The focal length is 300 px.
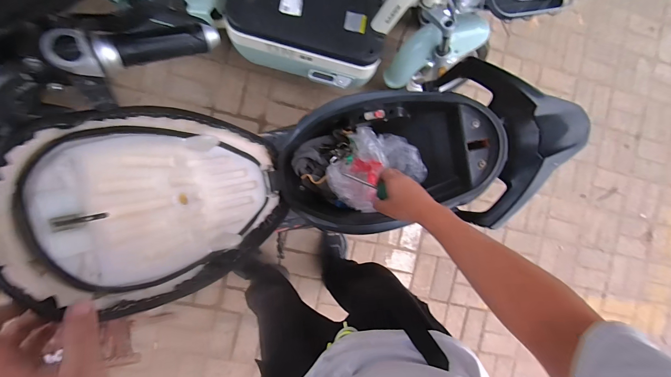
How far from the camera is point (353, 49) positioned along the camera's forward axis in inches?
37.33

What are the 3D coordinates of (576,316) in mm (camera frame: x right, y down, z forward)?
(258, 137, 318)

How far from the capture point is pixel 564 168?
132.9 cm

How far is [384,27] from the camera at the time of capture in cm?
92.2

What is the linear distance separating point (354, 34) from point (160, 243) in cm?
83.2

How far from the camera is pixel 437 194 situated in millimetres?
646

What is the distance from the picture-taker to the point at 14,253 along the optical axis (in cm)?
24.8

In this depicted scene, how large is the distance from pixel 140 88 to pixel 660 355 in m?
1.379

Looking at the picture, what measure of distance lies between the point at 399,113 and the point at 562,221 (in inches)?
46.61

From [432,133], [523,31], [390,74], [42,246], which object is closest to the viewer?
[42,246]

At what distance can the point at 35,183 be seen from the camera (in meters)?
0.267

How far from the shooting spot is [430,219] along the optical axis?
46.3 centimetres

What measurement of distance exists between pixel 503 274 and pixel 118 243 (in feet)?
1.542

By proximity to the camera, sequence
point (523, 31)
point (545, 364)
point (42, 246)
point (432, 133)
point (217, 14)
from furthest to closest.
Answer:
point (523, 31) > point (217, 14) > point (432, 133) > point (545, 364) > point (42, 246)

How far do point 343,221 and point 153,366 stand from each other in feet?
3.538

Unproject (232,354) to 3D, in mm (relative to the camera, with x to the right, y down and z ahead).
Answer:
(-421, 679, 1218)

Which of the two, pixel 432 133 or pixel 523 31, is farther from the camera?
pixel 523 31

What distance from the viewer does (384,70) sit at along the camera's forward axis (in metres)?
1.105

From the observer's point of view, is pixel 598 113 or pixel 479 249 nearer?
pixel 479 249

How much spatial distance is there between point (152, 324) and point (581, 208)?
6.205 feet

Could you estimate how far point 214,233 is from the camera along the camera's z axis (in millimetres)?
566

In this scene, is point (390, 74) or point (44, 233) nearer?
point (44, 233)

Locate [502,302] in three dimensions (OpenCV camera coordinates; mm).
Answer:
(218, 149, 389)
